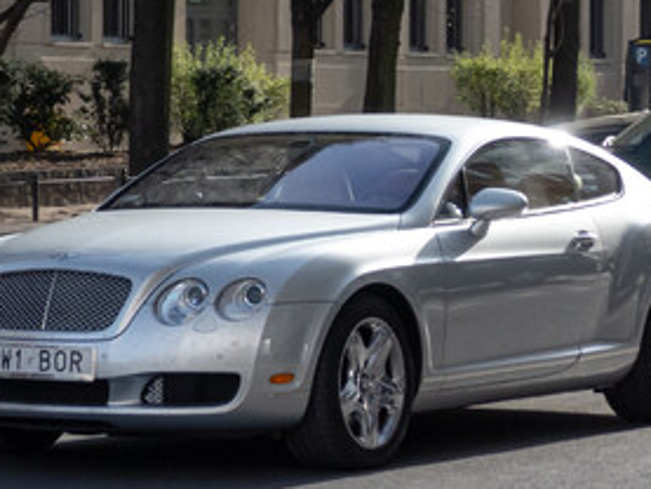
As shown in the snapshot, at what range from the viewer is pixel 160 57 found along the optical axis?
23.5 metres

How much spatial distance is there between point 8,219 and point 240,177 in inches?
777

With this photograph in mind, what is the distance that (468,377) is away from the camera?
36.5ft

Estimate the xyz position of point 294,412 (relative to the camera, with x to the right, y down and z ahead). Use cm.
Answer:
(-12, 64, 1018)

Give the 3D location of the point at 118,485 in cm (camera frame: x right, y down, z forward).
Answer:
(-78, 91, 1016)

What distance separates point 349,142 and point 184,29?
3469 cm

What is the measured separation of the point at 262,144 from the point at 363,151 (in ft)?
1.65

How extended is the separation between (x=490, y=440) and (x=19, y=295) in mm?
2430

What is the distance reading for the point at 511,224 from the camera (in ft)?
37.8

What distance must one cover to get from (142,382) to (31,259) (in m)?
0.71

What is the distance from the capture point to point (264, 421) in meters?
10.1

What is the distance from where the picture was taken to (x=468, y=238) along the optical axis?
11159 mm

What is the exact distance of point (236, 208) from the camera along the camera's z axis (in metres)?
11.1

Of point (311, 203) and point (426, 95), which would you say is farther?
point (426, 95)

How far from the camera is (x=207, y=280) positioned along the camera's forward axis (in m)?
10.1

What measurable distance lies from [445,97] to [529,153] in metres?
40.8

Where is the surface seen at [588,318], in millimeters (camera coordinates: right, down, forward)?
(1163, 327, 11831)

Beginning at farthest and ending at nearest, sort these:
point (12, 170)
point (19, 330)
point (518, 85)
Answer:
point (518, 85), point (12, 170), point (19, 330)

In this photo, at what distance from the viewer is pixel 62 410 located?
400 inches

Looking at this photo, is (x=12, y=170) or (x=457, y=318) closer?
(x=457, y=318)

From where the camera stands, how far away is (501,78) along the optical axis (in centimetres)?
4986

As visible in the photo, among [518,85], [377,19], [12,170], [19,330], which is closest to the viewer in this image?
[19,330]

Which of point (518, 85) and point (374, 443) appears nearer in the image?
point (374, 443)
